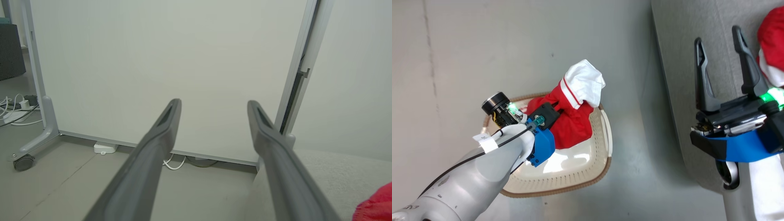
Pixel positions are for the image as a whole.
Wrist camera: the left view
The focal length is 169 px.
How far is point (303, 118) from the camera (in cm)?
62.7
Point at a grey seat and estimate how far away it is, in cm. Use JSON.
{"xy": [340, 176], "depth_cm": 30.1}
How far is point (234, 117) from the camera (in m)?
0.653
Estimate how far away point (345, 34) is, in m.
0.512
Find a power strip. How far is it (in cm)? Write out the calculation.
Pixel: (104, 147)
Endpoints: (93, 146), (115, 151)
Apparent size = √((115 − 93)² + (151 − 146)²) = 23 px
Real size ≈ 10.0 cm
Depth = focal length × real size ÷ apparent size = 169 × 10.0 ÷ 23 = 73.5 cm
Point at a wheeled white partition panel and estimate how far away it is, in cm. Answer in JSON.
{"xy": [162, 59], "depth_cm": 59.7}
